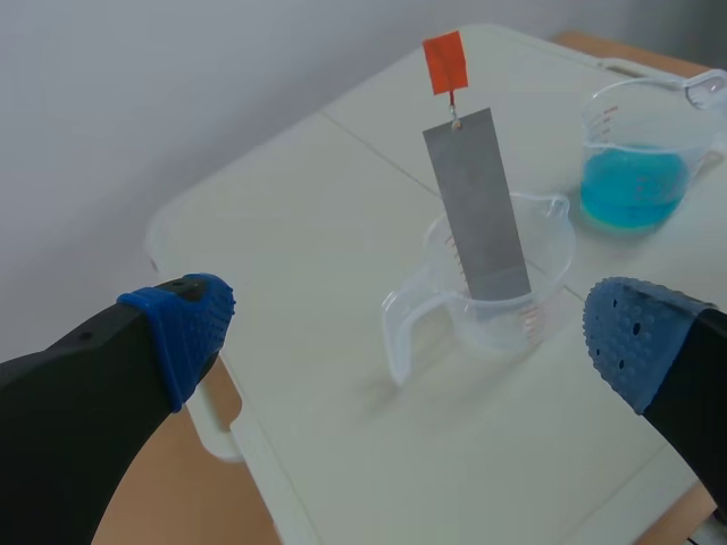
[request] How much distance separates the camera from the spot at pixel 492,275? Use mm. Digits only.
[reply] 321
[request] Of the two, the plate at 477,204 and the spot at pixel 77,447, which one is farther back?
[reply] plate at 477,204
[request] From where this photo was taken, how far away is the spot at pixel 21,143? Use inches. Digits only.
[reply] 21.5
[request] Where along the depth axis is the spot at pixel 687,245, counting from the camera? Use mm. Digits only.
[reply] 348
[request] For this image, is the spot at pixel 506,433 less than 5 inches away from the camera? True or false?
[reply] false
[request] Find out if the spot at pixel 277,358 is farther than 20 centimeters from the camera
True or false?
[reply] true
